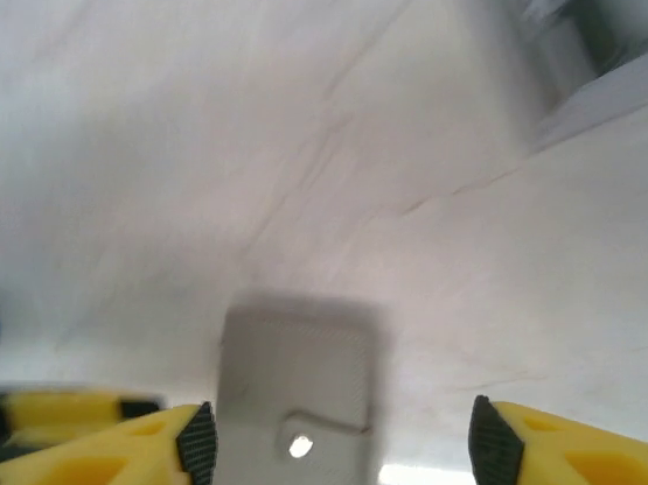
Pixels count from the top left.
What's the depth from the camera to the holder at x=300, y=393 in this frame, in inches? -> 8.6 inches
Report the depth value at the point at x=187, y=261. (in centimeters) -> 25.7 centimeters
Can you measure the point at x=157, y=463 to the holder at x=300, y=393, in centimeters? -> 15.7 centimeters
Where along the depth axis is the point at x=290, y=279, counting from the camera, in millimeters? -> 231 millimeters
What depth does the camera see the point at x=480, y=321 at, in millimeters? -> 193 millimeters
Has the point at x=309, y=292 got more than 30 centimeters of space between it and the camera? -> no
